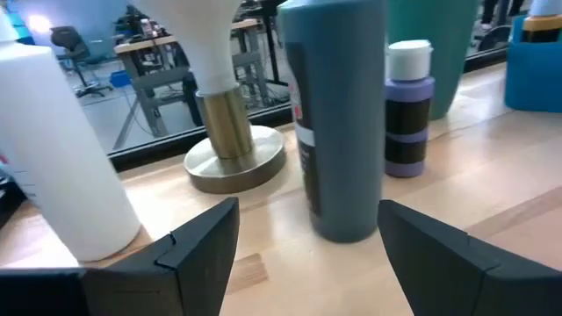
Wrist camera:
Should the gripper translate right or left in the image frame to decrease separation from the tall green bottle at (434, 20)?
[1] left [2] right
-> [2] right
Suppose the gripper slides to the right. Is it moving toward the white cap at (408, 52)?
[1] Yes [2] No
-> [1] Yes
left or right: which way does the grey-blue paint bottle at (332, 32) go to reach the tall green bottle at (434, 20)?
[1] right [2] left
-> [1] right
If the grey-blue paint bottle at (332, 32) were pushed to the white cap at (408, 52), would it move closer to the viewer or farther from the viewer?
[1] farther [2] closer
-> [1] farther
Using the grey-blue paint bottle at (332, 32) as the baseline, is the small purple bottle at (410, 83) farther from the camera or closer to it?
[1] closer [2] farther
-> [2] farther
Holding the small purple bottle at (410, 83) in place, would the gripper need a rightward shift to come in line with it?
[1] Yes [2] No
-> [1] Yes
